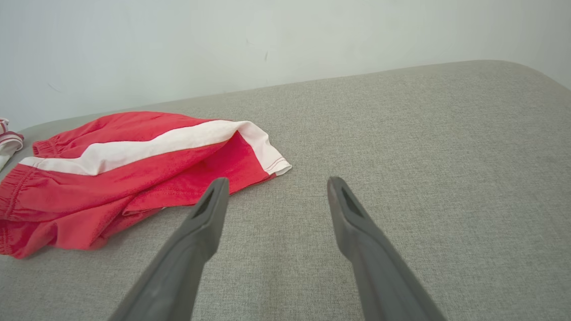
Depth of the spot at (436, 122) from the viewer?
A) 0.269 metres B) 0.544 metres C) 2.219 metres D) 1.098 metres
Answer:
A
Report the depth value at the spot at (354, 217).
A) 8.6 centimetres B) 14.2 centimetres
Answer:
A
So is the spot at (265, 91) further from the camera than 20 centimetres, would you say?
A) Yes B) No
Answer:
A
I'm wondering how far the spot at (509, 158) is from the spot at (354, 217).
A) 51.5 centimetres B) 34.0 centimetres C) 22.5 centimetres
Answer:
C
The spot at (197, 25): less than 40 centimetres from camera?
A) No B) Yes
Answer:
A
